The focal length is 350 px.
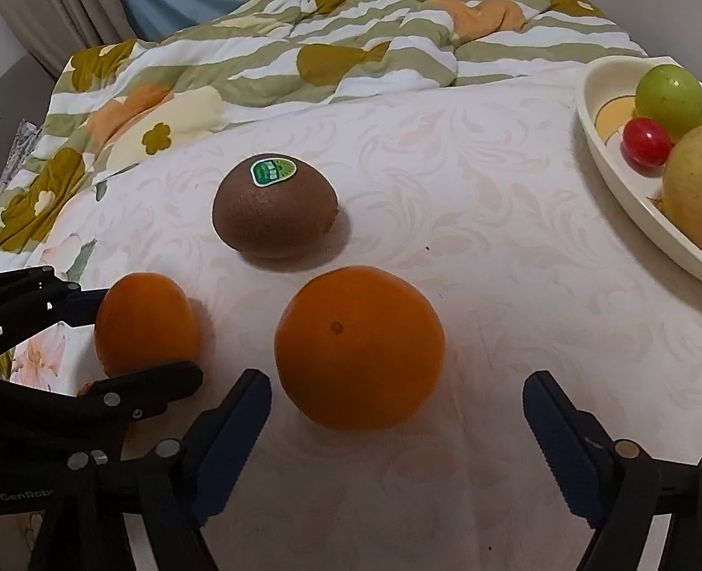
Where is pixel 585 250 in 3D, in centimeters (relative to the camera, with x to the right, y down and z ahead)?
(11.3, -1.7, 14.3)

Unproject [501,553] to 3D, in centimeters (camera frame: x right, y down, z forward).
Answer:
(5.4, 10.5, 9.8)

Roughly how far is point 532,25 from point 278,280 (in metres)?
0.800

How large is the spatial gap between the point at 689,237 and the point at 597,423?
0.343 ft

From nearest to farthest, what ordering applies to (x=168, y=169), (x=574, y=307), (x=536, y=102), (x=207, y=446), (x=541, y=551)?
(x=207, y=446) < (x=541, y=551) < (x=574, y=307) < (x=536, y=102) < (x=168, y=169)

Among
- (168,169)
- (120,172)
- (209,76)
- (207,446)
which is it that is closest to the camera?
(207,446)

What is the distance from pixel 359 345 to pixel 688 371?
15.4 centimetres

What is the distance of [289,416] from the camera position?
0.143 meters

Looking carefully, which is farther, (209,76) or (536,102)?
(209,76)

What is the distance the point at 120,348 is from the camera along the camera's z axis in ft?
0.428

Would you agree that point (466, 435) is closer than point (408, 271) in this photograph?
Yes

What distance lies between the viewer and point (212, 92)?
21.88 inches

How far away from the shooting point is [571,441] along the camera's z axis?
6.8 cm

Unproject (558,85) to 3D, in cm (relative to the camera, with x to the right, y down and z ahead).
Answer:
(15.4, -15.6, 20.4)

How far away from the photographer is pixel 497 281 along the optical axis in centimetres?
14.7

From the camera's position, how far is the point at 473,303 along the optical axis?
0.146 m

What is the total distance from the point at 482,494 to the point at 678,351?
114 mm

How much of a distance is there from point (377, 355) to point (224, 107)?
626 millimetres

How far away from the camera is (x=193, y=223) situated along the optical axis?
0.677ft

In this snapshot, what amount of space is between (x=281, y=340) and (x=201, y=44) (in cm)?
84.5

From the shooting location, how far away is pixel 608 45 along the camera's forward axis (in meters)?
0.462

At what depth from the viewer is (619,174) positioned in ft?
0.389

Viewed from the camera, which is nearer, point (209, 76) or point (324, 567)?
point (324, 567)
